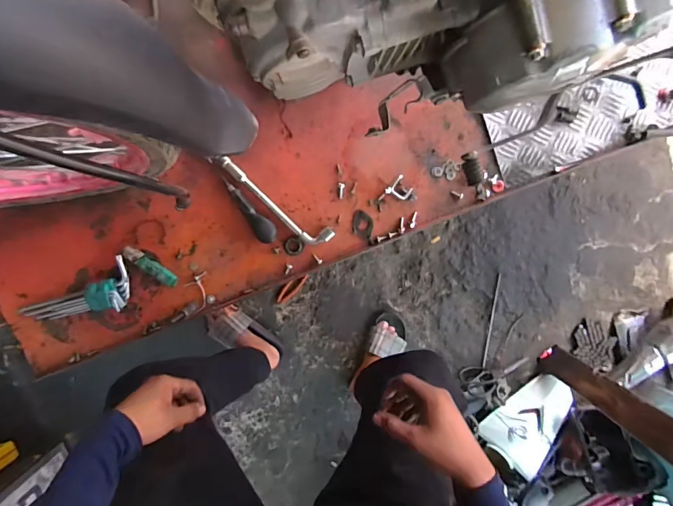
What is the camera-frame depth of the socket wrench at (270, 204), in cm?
65.8
